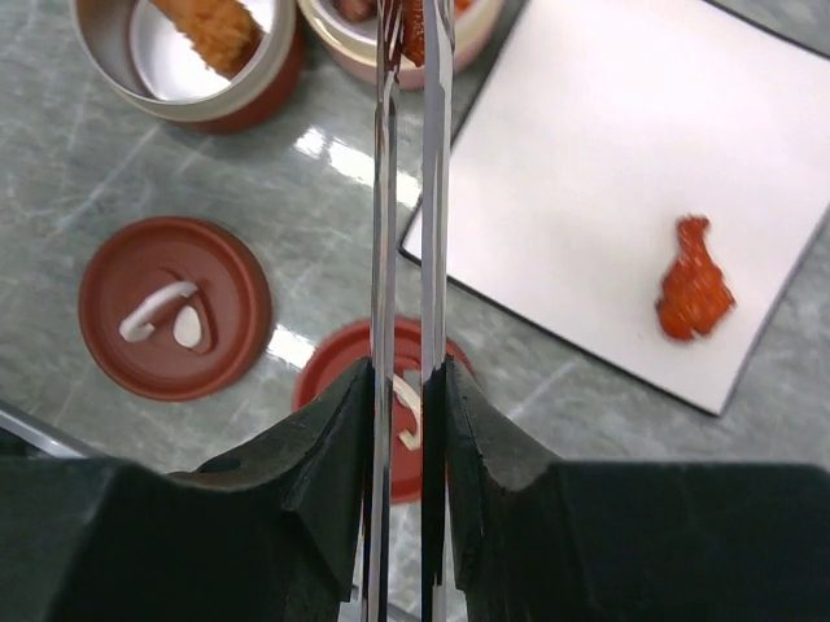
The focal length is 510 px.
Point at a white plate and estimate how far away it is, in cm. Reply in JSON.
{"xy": [584, 170], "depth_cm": 30.3}
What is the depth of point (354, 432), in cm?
11.2
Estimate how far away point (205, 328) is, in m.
0.308
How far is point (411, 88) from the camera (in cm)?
30.8
